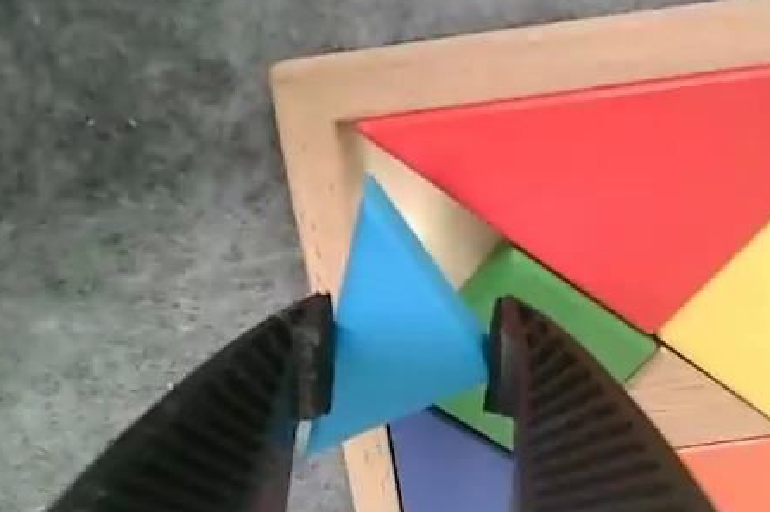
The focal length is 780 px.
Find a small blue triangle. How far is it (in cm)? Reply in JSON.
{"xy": [410, 342], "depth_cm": 11.7}
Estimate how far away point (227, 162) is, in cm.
14.0
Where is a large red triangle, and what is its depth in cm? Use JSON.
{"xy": [632, 187], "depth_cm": 13.5}
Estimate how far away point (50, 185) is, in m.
0.14
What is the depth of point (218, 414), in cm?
9.6
